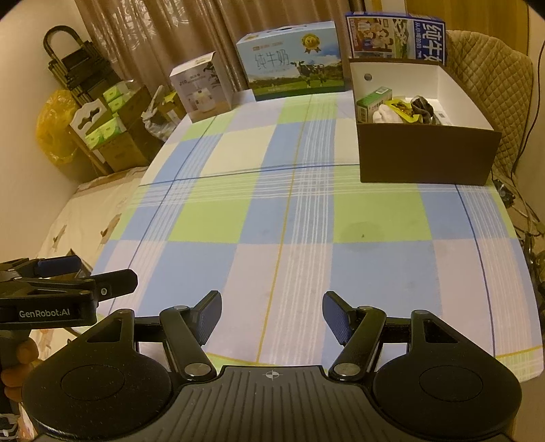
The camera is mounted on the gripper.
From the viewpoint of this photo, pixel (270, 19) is 111.9 centimeters away.
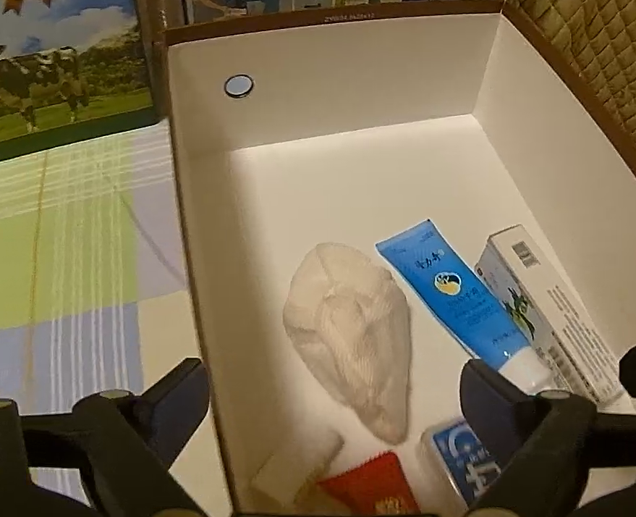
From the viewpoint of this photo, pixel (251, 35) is 32.1 centimeters away.
